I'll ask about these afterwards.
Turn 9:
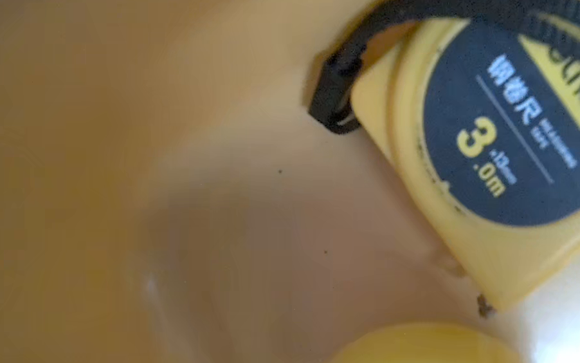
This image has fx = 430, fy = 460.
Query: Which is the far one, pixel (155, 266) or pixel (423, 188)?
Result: pixel (155, 266)
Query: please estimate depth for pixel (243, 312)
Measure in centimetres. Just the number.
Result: 12.2
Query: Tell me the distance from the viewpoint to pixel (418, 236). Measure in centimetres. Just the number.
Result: 10.5
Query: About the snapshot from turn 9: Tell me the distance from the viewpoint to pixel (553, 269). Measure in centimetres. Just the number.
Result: 7.3
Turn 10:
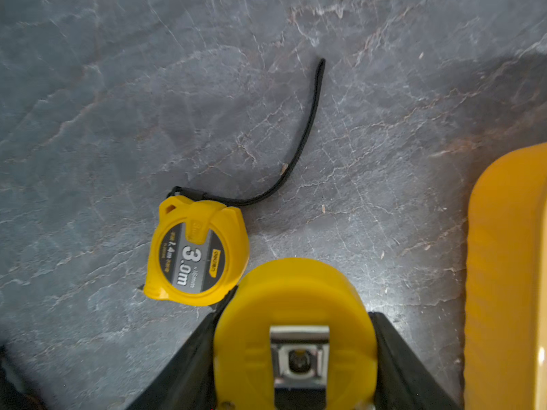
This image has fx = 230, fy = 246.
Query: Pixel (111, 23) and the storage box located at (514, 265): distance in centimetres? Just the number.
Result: 28.3
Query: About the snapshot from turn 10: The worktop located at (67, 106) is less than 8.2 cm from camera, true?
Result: no
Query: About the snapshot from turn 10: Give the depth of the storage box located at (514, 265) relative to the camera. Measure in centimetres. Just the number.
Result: 10.7
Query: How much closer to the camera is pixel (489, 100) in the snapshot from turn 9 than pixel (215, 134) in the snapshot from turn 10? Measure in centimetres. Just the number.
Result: 9.1
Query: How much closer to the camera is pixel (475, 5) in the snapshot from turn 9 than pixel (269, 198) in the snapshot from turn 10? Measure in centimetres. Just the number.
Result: 9.4
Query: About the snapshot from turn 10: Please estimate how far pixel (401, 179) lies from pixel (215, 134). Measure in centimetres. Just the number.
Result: 13.5
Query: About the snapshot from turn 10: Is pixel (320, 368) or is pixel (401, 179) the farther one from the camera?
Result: pixel (401, 179)
